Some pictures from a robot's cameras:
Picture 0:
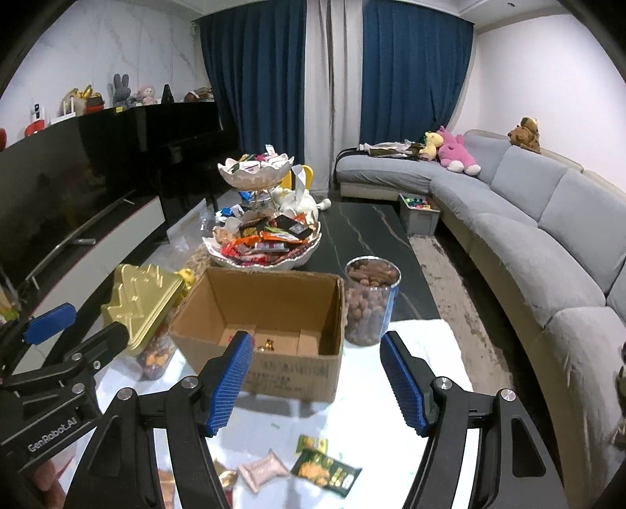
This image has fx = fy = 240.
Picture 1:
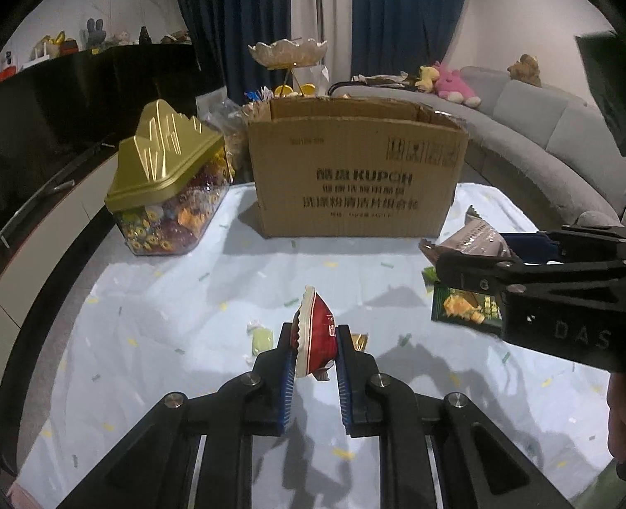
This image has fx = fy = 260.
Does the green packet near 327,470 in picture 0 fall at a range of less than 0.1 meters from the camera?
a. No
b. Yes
a
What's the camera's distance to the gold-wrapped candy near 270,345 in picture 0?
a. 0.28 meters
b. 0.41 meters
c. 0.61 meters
b
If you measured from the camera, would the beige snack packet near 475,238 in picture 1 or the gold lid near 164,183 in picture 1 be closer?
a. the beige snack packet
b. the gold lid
a
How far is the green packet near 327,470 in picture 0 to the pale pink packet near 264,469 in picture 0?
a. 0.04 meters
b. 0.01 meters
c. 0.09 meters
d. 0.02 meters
c
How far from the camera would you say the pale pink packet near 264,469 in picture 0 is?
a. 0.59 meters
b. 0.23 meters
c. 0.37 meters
b
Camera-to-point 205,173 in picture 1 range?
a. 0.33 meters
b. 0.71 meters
a
